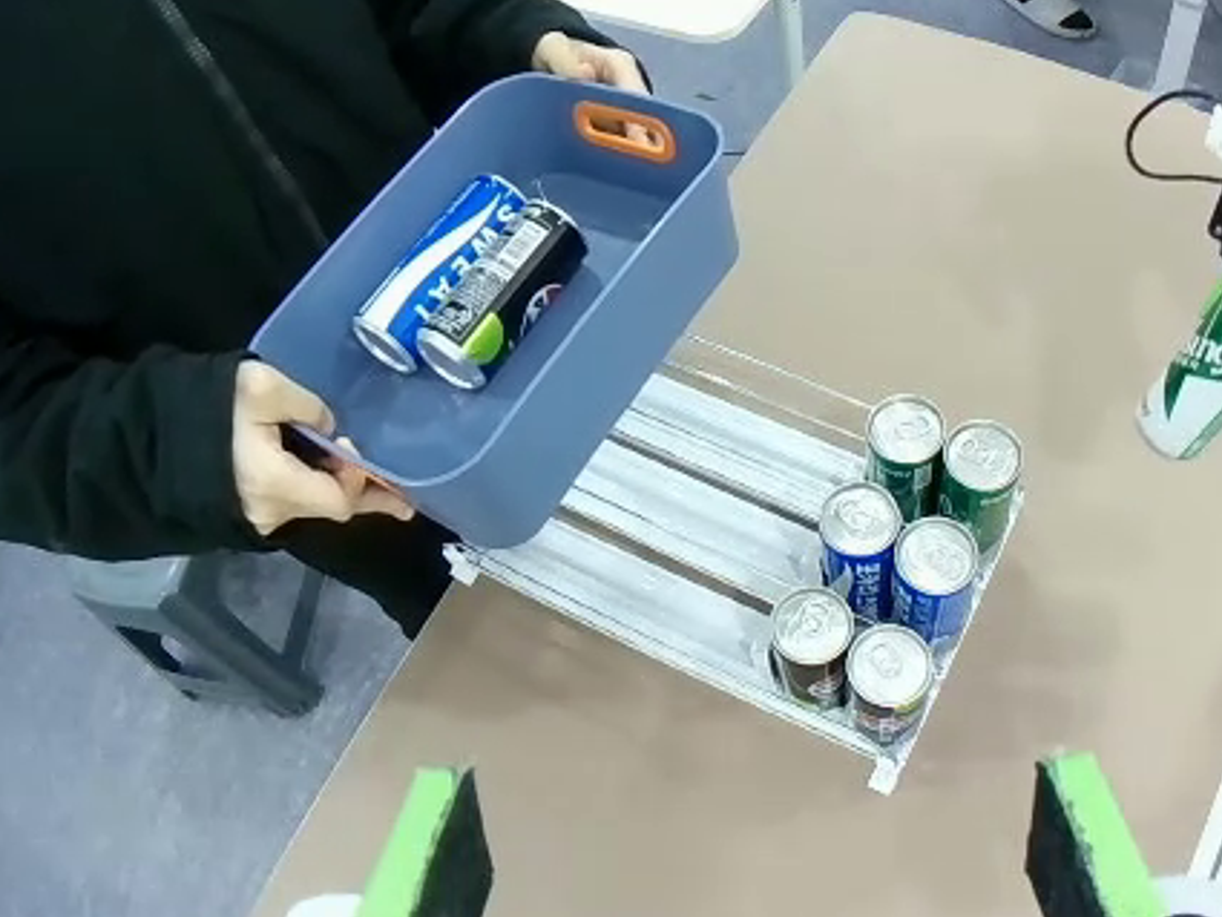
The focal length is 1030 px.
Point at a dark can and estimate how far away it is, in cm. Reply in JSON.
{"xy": [510, 286], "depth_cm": 60.2}
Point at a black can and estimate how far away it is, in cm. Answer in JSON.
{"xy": [809, 625], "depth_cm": 62.7}
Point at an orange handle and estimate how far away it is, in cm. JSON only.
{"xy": [605, 122], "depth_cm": 64.6}
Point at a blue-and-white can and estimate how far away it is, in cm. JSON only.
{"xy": [484, 208], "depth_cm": 62.8}
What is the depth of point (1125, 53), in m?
2.325
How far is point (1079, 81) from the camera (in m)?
1.010
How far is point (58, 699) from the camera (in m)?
1.700
